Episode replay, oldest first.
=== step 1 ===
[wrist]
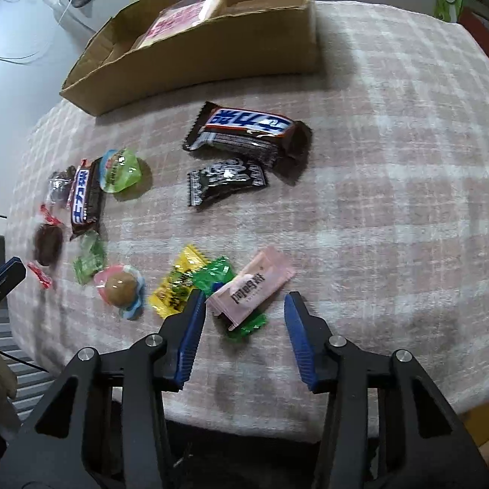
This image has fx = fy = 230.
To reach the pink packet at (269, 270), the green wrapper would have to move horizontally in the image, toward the right.
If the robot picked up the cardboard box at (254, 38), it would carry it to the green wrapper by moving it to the left in the frame.
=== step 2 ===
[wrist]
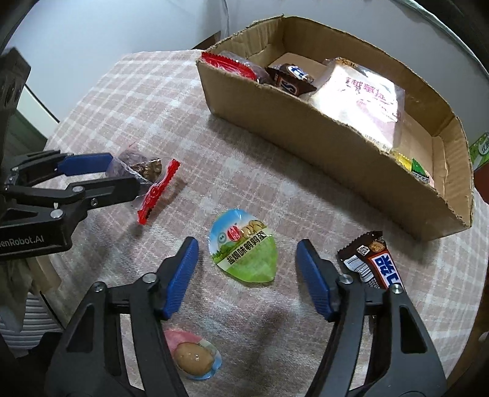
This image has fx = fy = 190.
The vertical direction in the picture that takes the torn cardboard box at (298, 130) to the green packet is down.
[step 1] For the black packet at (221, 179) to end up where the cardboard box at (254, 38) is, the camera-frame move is 2.1 cm right, 9.5 cm up and 2.8 cm back.
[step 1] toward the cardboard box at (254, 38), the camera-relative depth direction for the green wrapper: closer
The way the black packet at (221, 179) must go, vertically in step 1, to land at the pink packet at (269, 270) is down.
